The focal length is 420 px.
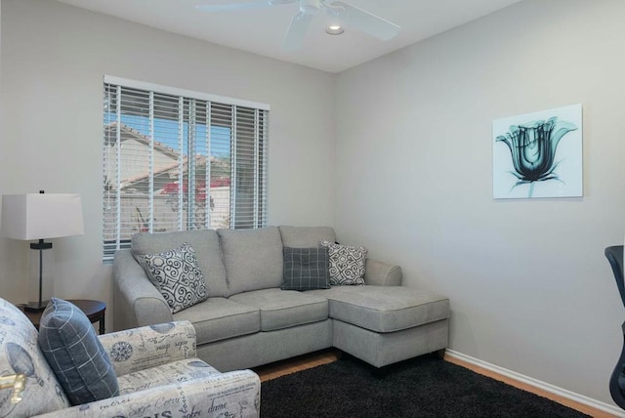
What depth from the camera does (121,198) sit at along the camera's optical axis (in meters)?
3.35

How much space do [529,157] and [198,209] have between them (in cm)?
269

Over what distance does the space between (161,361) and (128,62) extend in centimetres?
243

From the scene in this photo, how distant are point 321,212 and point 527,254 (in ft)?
7.15

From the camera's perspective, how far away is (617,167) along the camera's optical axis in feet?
8.09

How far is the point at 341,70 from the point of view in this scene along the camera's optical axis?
4520mm

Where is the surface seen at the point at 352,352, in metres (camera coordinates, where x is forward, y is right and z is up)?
(3.10, 0.29, -1.06)

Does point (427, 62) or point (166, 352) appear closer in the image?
point (166, 352)

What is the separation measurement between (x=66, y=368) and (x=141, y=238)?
6.19ft

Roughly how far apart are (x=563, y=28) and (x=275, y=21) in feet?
6.69

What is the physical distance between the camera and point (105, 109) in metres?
3.27

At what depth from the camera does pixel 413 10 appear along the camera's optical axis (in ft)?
10.0

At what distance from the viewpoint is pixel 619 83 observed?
97.3 inches

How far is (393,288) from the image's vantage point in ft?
11.4

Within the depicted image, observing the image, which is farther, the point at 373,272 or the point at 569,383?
the point at 373,272

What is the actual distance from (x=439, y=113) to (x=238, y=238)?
2.02m

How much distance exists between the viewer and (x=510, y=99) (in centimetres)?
302

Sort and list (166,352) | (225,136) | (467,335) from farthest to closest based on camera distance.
(225,136) > (467,335) > (166,352)

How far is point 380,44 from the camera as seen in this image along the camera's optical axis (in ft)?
12.2

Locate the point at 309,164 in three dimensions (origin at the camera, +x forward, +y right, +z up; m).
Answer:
(4.44, -0.04, 0.47)

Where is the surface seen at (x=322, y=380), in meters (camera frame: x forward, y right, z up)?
(2.86, 0.07, -1.17)

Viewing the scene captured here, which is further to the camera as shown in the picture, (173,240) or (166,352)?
(173,240)

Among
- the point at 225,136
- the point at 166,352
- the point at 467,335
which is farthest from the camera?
the point at 225,136
